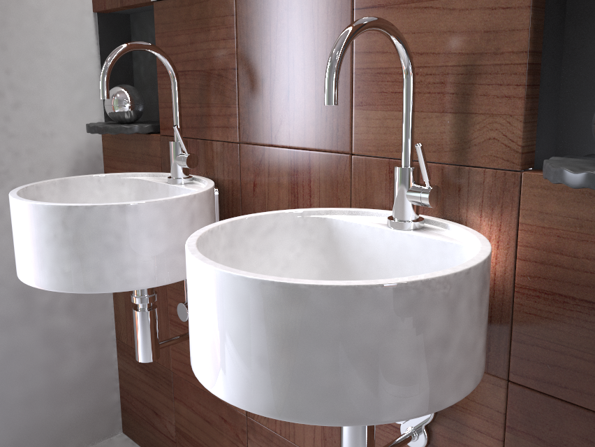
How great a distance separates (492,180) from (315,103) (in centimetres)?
38

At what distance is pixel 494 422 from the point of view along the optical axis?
38.2 inches

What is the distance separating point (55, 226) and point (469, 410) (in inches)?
30.8

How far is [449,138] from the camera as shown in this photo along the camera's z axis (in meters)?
0.95

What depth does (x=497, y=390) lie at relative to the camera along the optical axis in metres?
0.96

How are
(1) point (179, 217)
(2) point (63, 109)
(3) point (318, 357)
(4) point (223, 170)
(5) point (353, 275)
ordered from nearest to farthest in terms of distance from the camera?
(3) point (318, 357), (5) point (353, 275), (1) point (179, 217), (4) point (223, 170), (2) point (63, 109)

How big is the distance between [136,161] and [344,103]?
76cm

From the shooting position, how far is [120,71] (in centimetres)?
177

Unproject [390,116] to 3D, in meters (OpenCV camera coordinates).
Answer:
(0.15, -0.18, 1.02)

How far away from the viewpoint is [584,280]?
0.83 m

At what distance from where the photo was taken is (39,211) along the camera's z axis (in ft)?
3.70

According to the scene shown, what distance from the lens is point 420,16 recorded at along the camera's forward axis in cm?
95

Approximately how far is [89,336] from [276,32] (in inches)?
44.0

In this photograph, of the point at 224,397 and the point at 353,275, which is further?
the point at 353,275

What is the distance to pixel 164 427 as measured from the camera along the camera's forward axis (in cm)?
176

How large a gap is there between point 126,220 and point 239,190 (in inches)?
11.5

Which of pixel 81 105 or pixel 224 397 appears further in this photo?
pixel 81 105

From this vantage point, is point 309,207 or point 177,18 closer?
point 309,207

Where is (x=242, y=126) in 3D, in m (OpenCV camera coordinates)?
(-0.12, -0.20, 1.30)

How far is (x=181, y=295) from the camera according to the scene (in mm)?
1577

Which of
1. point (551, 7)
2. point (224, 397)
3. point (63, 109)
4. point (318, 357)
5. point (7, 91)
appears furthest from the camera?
point (63, 109)

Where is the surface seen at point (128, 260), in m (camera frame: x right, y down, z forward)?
(-0.31, 0.07, 1.14)

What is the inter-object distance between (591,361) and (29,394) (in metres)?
1.48
